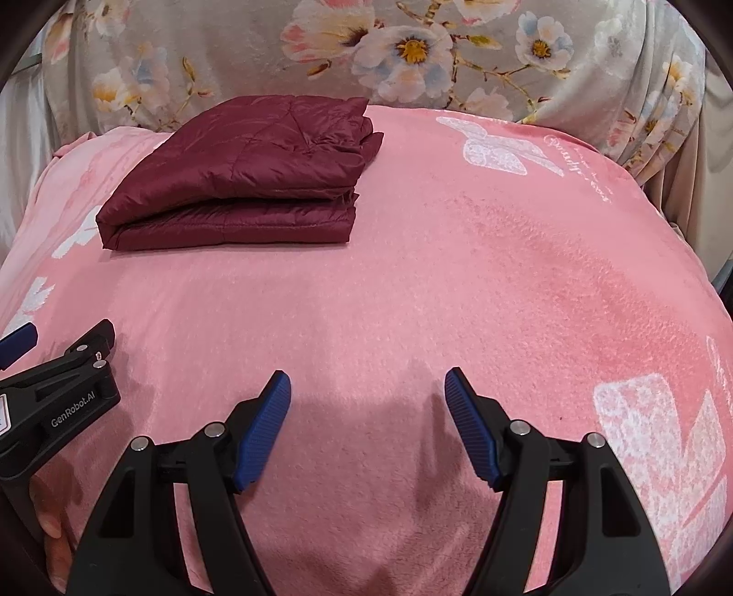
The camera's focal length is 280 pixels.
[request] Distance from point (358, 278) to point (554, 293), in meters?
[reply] 0.147
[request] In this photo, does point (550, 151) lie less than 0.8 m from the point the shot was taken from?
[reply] Yes.
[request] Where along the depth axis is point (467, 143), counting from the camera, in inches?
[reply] 15.3
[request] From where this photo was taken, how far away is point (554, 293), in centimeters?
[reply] 17.8
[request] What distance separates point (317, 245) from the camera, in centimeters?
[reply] 20.2
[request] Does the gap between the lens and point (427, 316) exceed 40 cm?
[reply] No.
